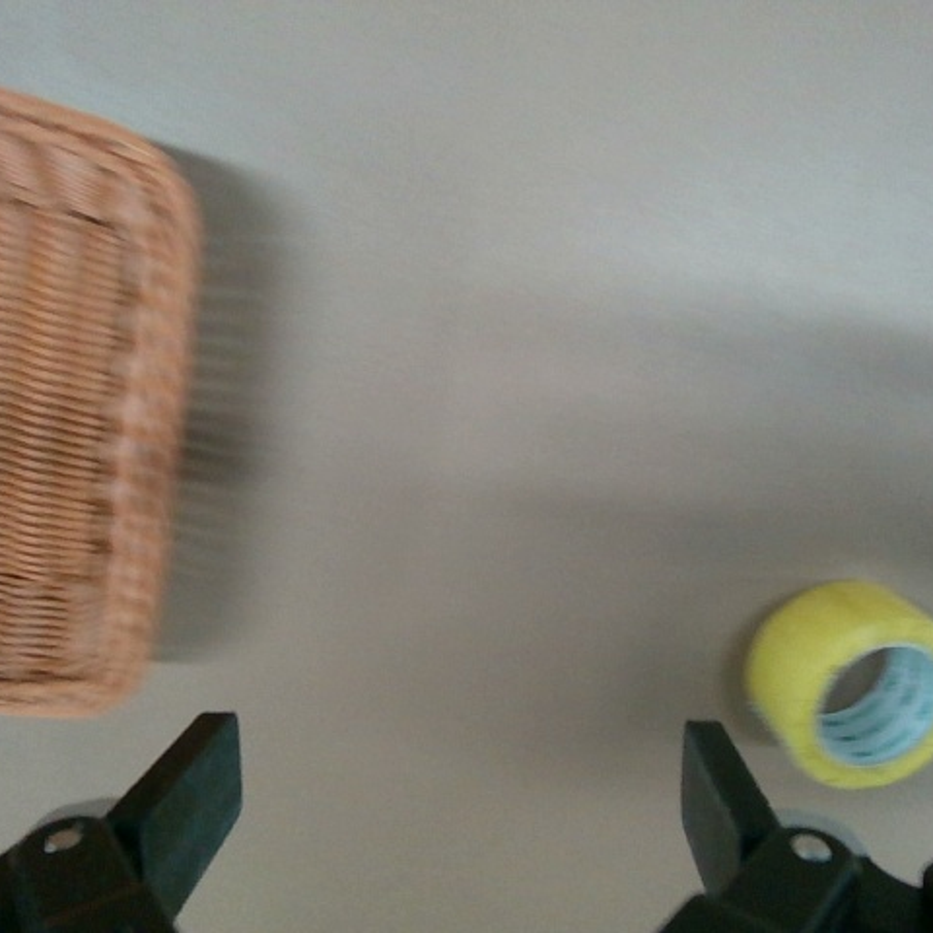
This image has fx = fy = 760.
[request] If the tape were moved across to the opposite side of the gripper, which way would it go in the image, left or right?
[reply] left
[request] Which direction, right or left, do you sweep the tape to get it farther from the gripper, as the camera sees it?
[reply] right
